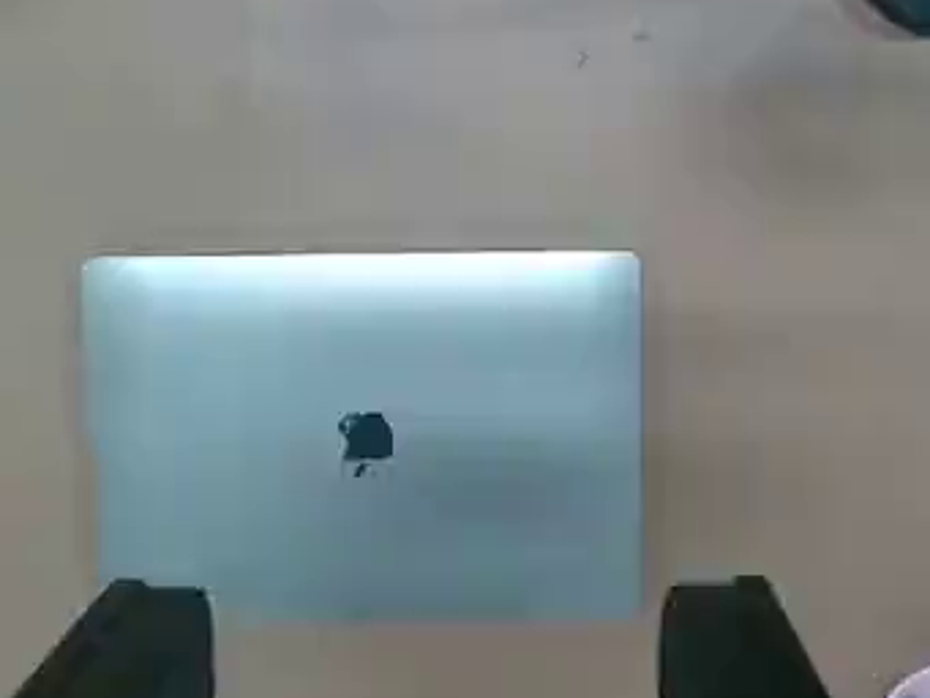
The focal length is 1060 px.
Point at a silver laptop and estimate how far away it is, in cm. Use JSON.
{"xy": [334, 434], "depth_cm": 58.7}
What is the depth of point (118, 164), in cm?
57.5
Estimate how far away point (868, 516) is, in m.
0.609
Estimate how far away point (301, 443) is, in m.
0.588
